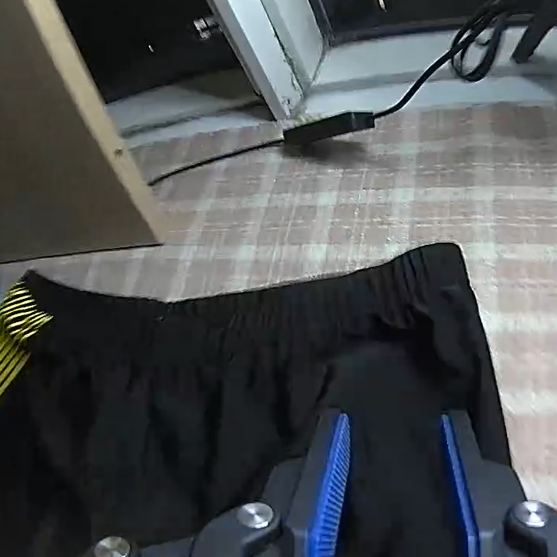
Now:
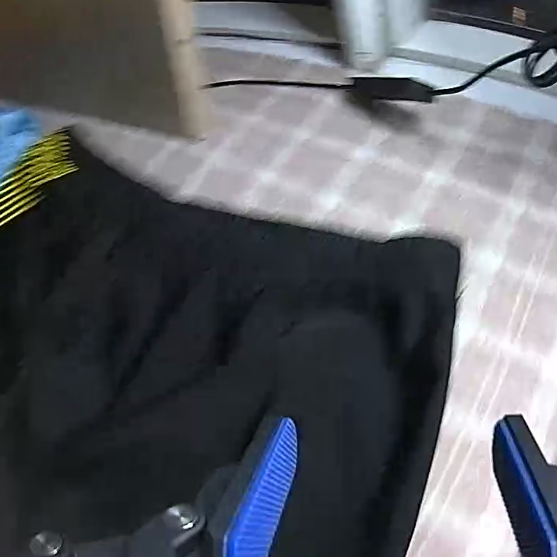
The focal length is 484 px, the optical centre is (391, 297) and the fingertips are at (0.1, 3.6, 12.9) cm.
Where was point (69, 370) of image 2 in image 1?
[139, 504]
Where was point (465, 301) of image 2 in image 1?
[480, 296]
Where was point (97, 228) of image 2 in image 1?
[106, 366]
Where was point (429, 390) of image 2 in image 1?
[477, 384]
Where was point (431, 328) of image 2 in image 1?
[462, 325]
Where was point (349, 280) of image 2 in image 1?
[368, 312]
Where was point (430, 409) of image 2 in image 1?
[484, 402]
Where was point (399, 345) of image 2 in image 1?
[438, 351]
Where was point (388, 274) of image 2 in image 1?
[404, 291]
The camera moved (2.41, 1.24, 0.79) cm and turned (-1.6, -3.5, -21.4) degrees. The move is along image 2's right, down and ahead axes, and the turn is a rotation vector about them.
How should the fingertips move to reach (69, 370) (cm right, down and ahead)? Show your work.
In image 1: (139, 504)
Lens distortion: too large to triangulate
Estimated depth ≈ 21.5 cm
Right of the camera ≈ -17.3 cm
Down from the camera ≈ 3.9 cm
From the fingertips = (right, down, depth) − fingertips = (-17.3, 3.9, 21.5) − (0.1, 3.6, 12.9) = (-17.4, 0.3, 8.6) cm
Between the fingers? no
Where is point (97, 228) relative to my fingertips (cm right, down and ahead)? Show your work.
In image 1: (106, 366)
Lens distortion: too large to triangulate
Estimated depth ≈ 26.0 cm
Right of the camera ≈ -18.5 cm
Down from the camera ≈ -4.3 cm
From the fingertips = (right, down, depth) − fingertips = (-18.5, -4.3, 26.0) − (0.1, 3.6, 12.9) = (-18.6, -7.9, 13.1) cm
Between the fingers? no
